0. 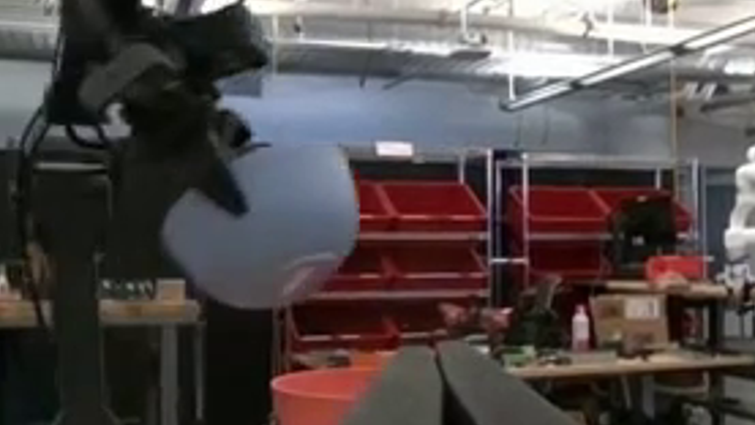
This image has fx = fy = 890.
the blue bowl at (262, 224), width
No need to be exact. 138mm
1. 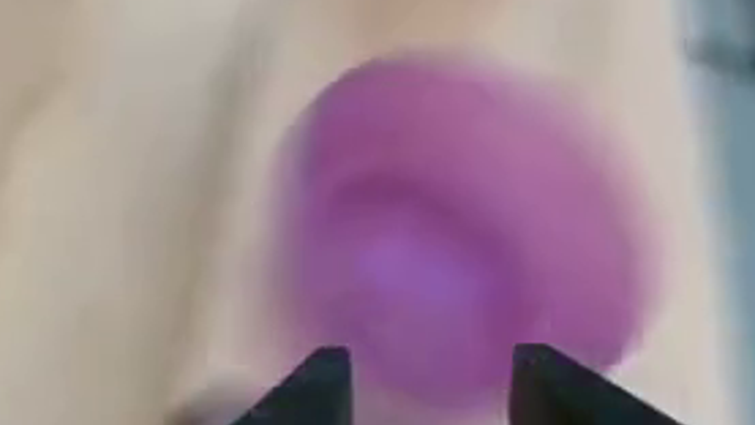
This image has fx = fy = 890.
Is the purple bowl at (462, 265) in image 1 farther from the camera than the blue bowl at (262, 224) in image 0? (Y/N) N
